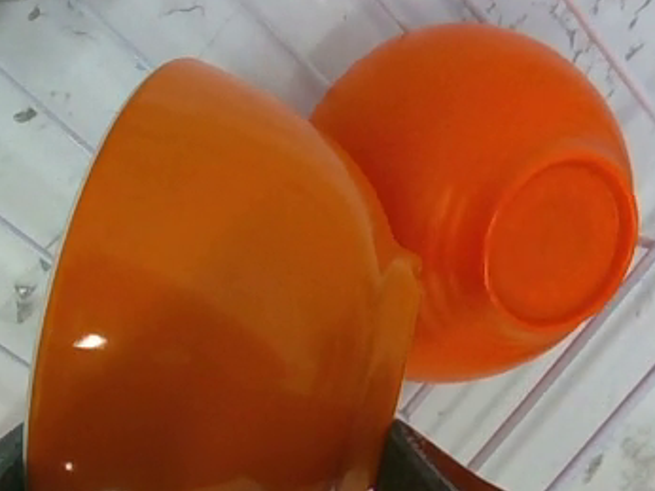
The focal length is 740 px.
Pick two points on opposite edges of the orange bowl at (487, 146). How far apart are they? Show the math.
Actual size ≈ 9.6 cm
Edges: (430, 29), (550, 348)
Apparent size = sqrt((550 - 430)^2 + (348 - 29)^2) = 341 px
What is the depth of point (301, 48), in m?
0.234
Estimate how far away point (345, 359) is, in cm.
13.1
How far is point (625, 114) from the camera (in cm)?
27.2
